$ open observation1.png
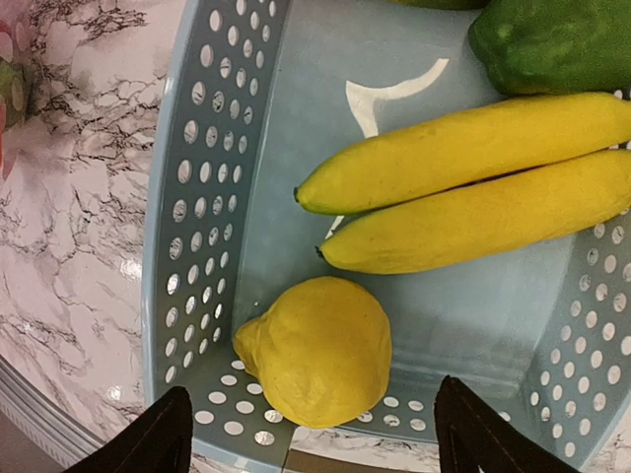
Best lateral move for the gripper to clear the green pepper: left.
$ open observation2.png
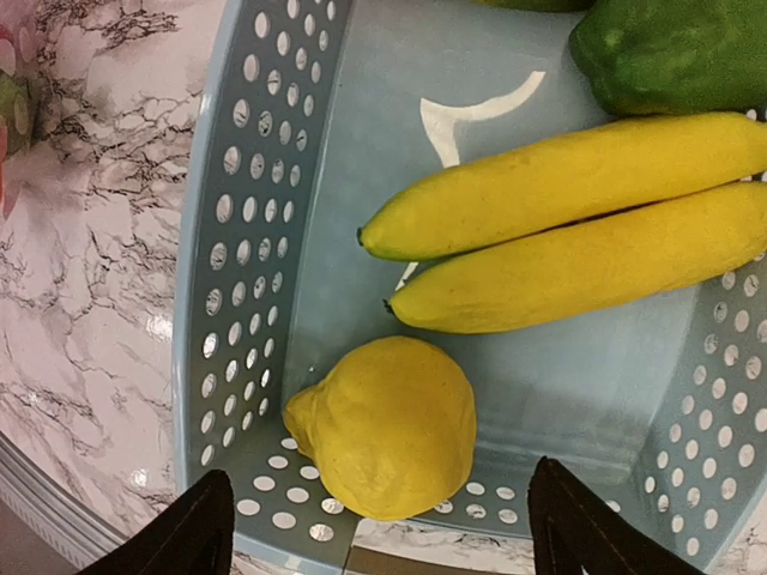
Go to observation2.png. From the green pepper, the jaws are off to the left as seen in the photo.
